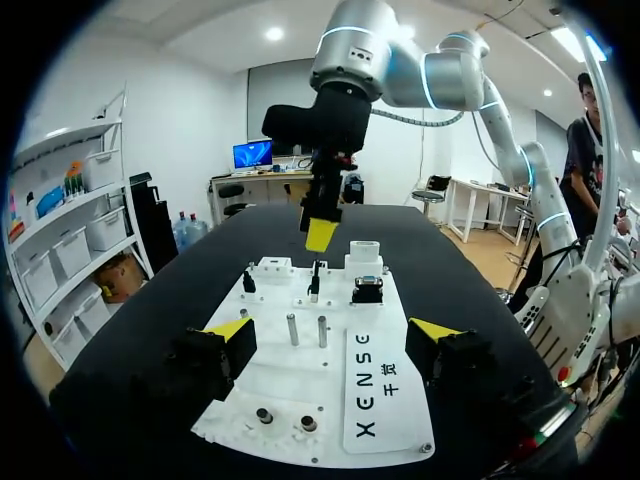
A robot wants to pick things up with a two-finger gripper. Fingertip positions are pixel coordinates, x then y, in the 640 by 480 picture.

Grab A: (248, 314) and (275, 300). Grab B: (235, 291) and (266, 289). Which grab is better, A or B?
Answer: B

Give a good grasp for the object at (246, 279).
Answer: [[244, 301], [255, 283]]

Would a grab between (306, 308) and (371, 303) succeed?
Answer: No

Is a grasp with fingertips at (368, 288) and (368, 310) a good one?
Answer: Yes

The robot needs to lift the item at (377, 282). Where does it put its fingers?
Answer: [[334, 299], [396, 295]]

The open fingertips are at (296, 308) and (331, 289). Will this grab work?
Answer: Yes

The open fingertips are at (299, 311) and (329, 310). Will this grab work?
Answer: No

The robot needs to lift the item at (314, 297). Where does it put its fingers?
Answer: [[300, 298], [327, 297]]

